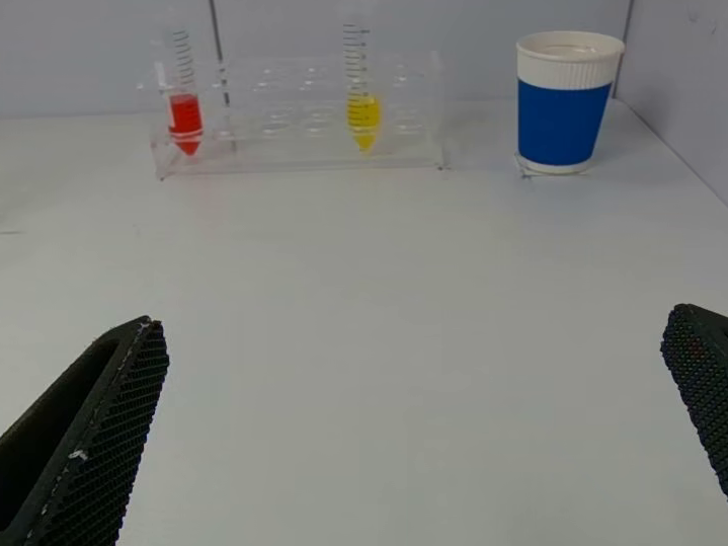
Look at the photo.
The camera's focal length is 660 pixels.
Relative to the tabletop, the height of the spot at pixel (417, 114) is 3.6 cm.
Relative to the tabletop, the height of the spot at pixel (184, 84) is 6.7 cm.
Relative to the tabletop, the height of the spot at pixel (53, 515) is 15.3 cm.
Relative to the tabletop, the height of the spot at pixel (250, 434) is 0.0 cm.
